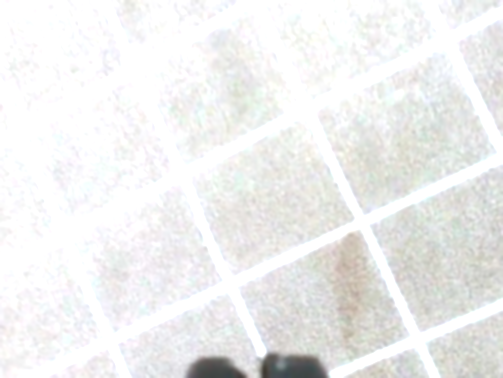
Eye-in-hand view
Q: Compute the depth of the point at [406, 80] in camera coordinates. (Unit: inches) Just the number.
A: 12.9
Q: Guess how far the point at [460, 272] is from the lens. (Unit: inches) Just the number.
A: 12.7
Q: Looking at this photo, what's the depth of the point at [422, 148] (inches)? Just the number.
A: 12.8
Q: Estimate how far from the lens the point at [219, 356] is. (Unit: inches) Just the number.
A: 13.7
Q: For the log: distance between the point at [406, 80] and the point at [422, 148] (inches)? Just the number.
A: 0.8
